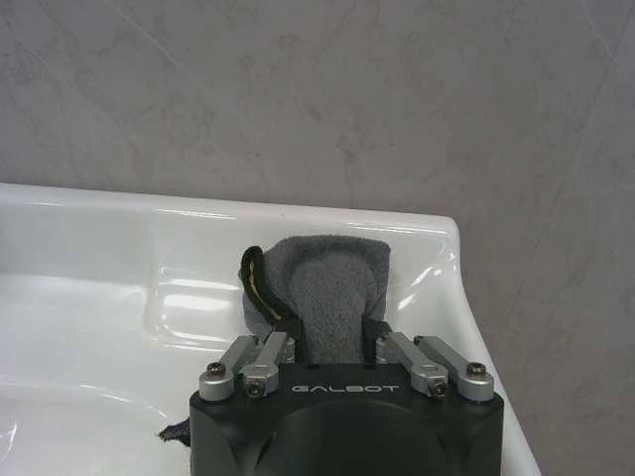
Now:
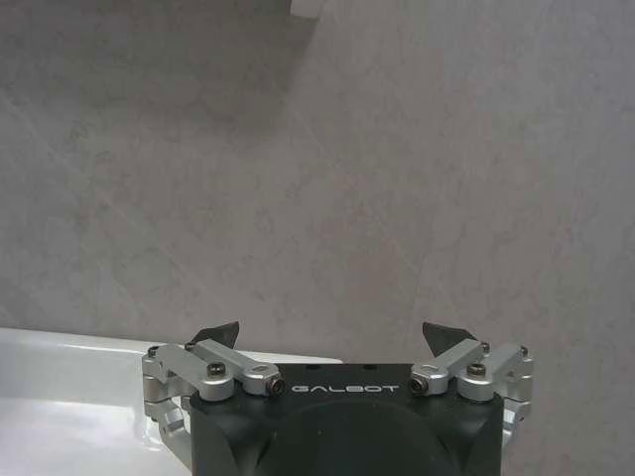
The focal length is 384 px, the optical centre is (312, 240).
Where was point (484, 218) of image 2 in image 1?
out of view
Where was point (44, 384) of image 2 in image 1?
[25, 255]
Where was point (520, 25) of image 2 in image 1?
out of view
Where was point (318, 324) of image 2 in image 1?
[417, 160]
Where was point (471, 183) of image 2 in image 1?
out of view
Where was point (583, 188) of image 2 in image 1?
out of view
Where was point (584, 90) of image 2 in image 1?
out of view
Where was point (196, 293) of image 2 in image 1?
[211, 111]
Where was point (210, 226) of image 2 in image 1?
out of view
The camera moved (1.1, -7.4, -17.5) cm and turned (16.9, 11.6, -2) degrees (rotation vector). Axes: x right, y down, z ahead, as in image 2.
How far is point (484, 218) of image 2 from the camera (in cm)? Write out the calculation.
Match in image 1: out of view, so can't triangulate
Estimated depth ≈ 45.1 cm
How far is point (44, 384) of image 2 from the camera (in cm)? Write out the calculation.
Match in image 1: (25, 255)
Lens distortion: small
Without the rotation = (25, 255) rotated by (-16.9, -11.6, 2) degrees = (-148, 375)
Disparity in x = -148 - 44 = -192 px
Pixels from centre = -148 - 312 = -460 px
Depth = (focal length × move right - pixels from centre × move ahead) / disparity = (384 × 1.1 - (-460) × (-17.5)) / (-192) = (422.4 - 8050) / (-192) = -7627.6 / (-192) = 39.7 cm
